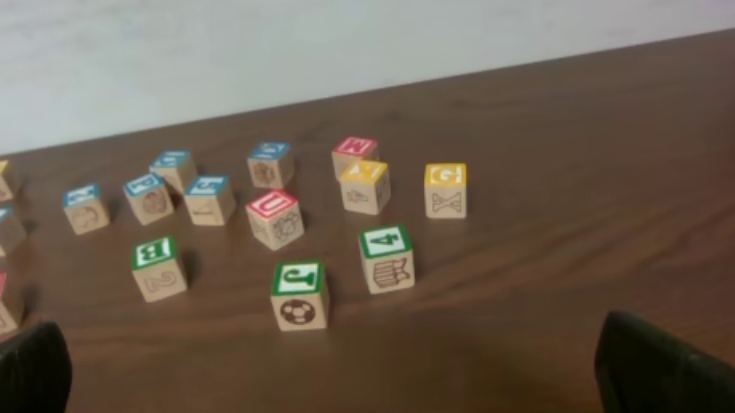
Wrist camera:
Input: What's the fingertip-to-target distance if the target is the cube @ (386,250)? Reply in plain English.
Output: My estimate: 23.2 cm.
